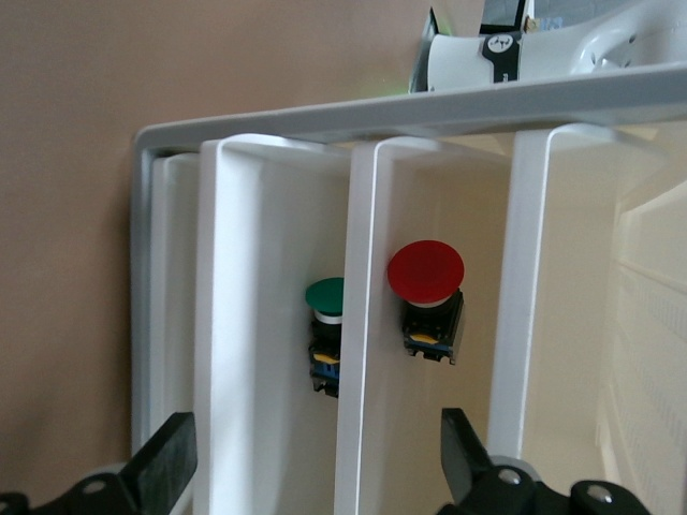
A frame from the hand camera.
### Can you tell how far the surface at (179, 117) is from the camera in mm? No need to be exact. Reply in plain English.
The surface at (179, 117) sits about 273 mm away.

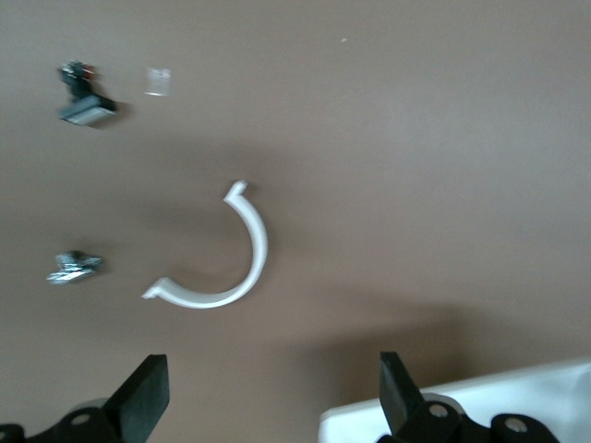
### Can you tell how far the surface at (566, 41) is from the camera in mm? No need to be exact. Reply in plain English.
The surface at (566, 41) sits about 380 mm away.

